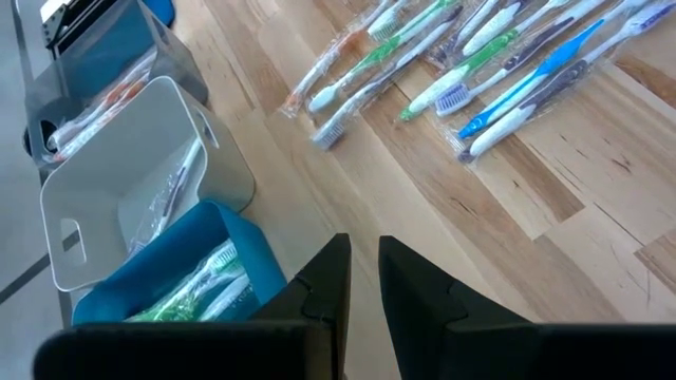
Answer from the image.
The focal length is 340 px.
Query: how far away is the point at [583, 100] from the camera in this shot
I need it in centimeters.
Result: 25.8 centimeters.
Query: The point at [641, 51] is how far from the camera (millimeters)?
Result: 251 millimeters.
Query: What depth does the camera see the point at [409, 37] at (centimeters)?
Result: 32.5 centimeters.
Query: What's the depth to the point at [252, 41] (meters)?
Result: 0.414 meters.
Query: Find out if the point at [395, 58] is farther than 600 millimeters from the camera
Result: Nope.
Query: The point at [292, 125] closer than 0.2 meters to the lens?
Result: Nope.
